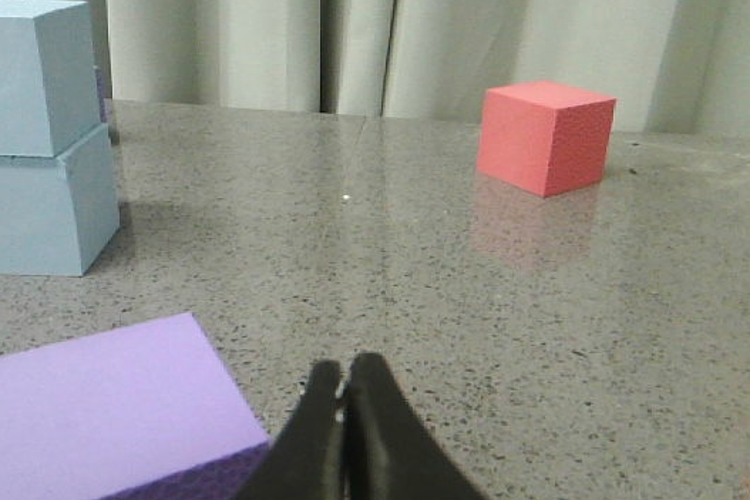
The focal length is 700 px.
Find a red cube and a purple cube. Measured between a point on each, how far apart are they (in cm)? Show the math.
Red cube: at (545, 131), depth ≈ 44.7 cm
Purple cube: at (100, 445), depth ≈ 15.2 cm
Gap in the image plane ≈ 20.7 cm
Depth gap = 44.7 - 15.2 = 29.5 cm
Distance = √(gap in the image plane² + depth gap²) = √(20.7² + 29.5²) = 36.0 cm
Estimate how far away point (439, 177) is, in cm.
49.0
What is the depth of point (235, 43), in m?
0.643
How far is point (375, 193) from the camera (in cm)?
45.8
